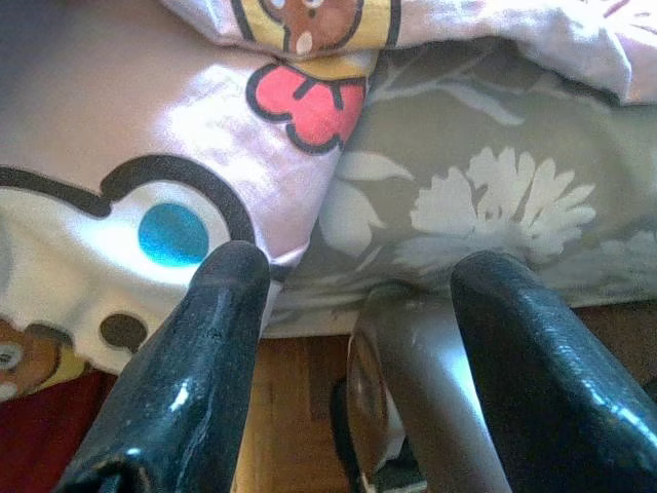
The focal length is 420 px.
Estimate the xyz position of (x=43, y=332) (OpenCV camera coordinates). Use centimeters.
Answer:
(-12.5, 3.6, 18.0)

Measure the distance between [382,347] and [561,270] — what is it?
0.161 metres

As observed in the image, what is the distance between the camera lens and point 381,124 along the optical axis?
7.99 inches

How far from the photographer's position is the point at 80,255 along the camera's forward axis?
163 millimetres

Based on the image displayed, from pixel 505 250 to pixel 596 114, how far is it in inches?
3.31

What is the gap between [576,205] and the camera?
0.229 metres

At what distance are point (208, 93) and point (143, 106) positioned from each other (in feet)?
0.084

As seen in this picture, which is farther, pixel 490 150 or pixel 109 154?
pixel 490 150

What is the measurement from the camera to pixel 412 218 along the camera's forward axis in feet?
0.728

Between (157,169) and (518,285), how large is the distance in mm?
140

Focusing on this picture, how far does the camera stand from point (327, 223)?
0.217 metres

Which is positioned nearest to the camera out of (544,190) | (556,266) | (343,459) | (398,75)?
(398,75)

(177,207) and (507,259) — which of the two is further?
(177,207)

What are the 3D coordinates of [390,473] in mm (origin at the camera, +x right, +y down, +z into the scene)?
(47, 179, 331)

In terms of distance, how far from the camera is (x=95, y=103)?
0.159 m

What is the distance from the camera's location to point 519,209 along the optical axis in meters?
0.225

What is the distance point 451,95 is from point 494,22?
4.7 cm

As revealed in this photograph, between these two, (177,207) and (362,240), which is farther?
(362,240)

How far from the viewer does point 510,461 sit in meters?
0.073

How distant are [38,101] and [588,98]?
245mm

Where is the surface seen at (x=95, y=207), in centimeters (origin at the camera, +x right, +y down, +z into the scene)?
(-9.2, -1.6, 16.2)

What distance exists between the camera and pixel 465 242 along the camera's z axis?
0.237 metres

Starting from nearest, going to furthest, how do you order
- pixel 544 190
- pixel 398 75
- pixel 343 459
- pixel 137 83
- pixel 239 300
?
pixel 239 300, pixel 137 83, pixel 398 75, pixel 544 190, pixel 343 459
